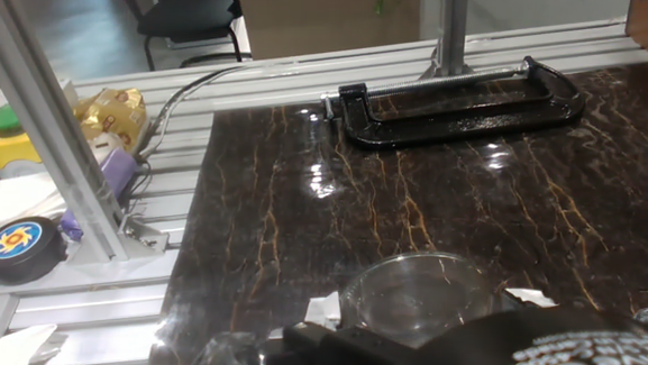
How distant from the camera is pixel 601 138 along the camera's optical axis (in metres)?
0.575

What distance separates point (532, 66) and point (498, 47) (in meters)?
0.130

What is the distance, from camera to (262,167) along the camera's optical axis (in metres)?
0.607

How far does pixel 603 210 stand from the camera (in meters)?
0.485

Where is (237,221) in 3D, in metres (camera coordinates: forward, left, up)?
(0.535, 0.091, -0.041)

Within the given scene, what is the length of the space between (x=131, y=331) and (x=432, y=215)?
298 mm

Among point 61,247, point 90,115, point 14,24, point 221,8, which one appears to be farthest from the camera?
point 221,8

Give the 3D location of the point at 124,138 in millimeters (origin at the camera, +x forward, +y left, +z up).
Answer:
(638, 248, 54)

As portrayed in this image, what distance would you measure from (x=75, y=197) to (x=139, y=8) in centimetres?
274.0

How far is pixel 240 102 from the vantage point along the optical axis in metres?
0.748

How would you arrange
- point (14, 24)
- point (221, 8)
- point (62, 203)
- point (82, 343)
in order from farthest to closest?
point (221, 8), point (62, 203), point (82, 343), point (14, 24)

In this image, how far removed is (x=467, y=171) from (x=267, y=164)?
0.232 meters

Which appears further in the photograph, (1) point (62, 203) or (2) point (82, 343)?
(1) point (62, 203)

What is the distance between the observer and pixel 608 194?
502 millimetres

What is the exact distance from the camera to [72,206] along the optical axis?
0.466m

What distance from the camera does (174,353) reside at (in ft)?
1.363

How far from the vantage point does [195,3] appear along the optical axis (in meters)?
2.528

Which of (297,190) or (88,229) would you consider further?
(297,190)

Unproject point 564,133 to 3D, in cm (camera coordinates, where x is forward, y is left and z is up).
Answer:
(59.3, -28.1, 5.8)

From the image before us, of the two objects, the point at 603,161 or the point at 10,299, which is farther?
the point at 603,161

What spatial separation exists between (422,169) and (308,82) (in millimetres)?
286

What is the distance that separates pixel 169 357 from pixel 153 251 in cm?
13.2

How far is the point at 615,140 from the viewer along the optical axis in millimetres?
570
